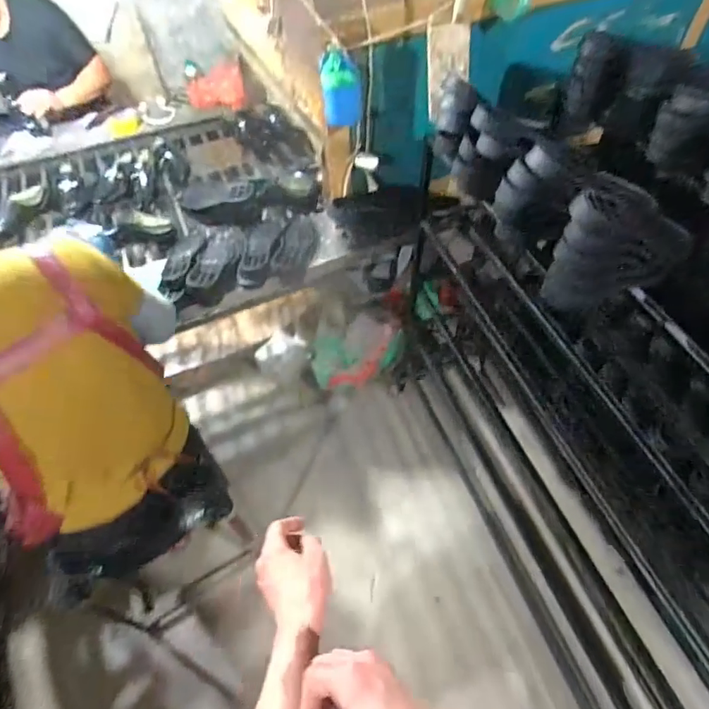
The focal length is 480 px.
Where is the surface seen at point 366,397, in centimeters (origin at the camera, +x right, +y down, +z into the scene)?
(4.9, 18.3, 201.6)

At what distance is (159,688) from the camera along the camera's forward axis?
147.9 centimetres

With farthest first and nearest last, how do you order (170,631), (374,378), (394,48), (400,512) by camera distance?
1. (374,378)
2. (400,512)
3. (170,631)
4. (394,48)

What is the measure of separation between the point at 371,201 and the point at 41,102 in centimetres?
161.0

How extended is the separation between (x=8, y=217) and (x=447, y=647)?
2095 mm

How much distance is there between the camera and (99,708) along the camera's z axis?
4.731 ft

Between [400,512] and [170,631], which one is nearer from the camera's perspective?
[170,631]

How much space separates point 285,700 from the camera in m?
0.45

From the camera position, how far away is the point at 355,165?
1391 millimetres

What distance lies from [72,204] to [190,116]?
28.29 inches

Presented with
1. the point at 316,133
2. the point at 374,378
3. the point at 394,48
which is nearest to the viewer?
the point at 394,48

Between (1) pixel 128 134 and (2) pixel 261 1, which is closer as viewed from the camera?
(2) pixel 261 1

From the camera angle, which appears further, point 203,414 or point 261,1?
point 203,414

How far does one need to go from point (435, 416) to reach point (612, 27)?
1.46m

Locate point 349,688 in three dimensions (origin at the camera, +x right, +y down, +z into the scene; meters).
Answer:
(-0.004, 0.278, 0.397)

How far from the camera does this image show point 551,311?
113.3 centimetres

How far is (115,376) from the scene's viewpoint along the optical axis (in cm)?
92.4

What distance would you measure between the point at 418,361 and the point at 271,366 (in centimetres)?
62.8

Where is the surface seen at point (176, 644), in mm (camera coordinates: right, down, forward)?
(-570, 929, 1529)

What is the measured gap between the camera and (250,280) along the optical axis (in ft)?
4.62

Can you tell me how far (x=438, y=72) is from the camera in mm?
1058

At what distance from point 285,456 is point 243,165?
4.035 ft

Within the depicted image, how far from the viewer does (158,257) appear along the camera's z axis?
166.5cm
